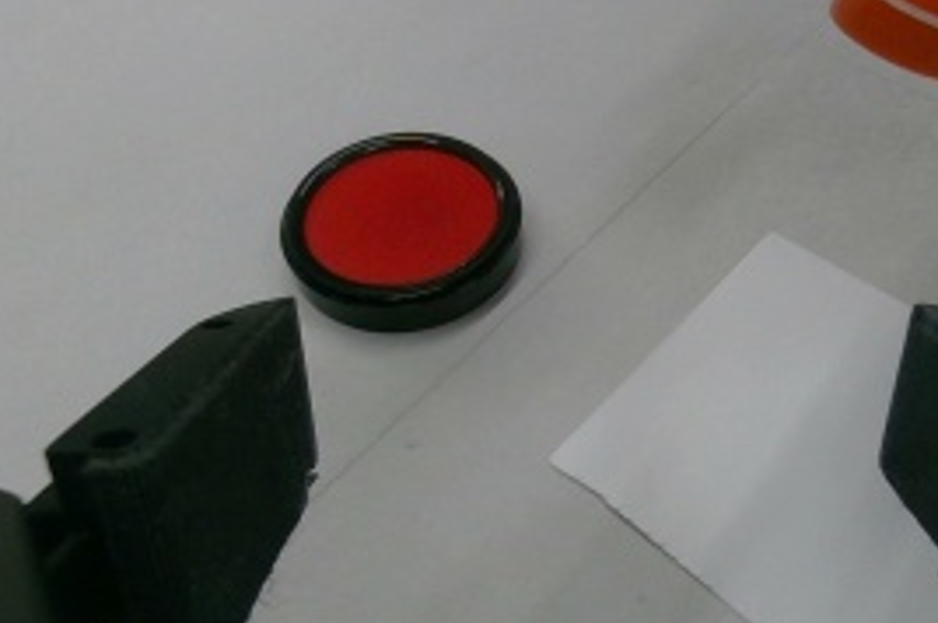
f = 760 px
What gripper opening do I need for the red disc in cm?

5.5 centimetres, roughly.

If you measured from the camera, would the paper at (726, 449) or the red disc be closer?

Pretty sure it's the paper.

